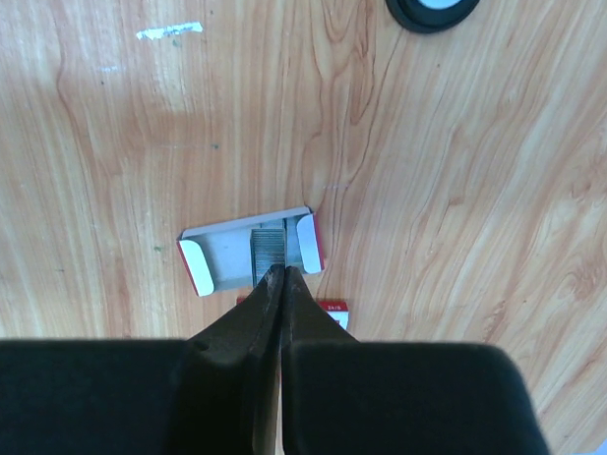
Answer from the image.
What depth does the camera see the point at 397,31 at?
0.163 m
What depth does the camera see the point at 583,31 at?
0.174 m
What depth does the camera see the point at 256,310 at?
0.098 m
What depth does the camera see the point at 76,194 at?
0.183 m
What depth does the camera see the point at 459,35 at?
0.167 m
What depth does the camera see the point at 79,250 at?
0.199 m
